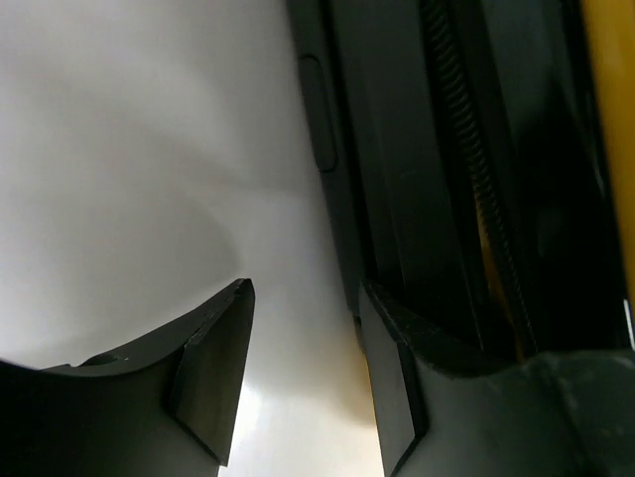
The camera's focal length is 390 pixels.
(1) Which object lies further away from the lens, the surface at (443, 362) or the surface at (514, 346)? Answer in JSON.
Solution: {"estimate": "surface at (514, 346)"}
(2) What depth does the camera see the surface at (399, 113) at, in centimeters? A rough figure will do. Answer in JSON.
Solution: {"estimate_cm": 11}
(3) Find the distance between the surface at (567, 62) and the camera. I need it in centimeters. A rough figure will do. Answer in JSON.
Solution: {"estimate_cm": 9}
